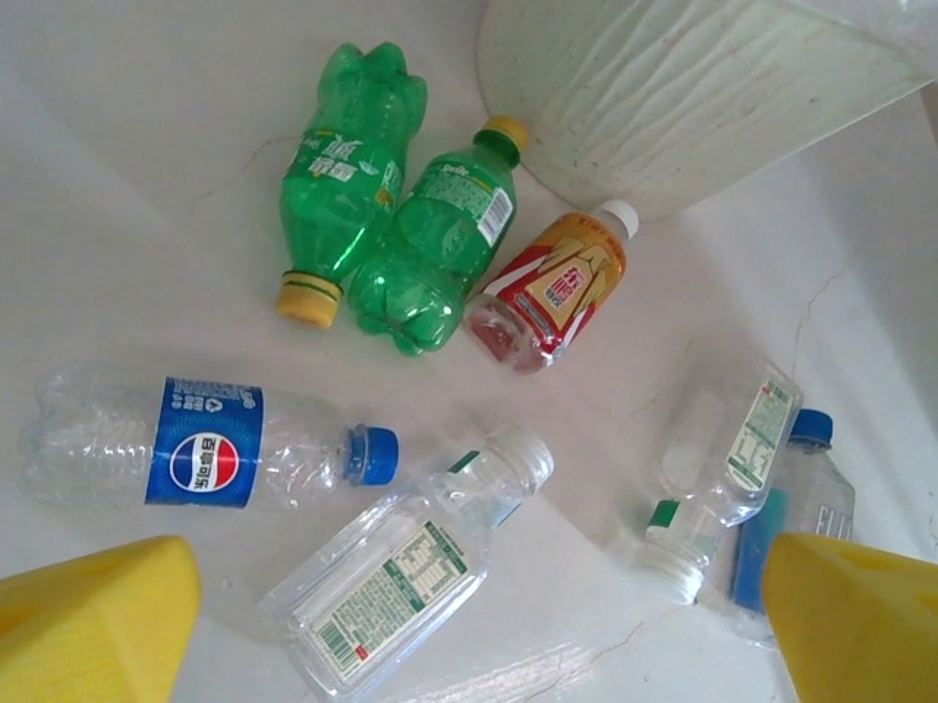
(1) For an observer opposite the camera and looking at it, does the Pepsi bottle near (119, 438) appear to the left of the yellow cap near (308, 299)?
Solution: No.
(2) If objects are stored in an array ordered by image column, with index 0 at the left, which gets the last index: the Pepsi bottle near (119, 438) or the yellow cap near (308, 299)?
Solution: The yellow cap.
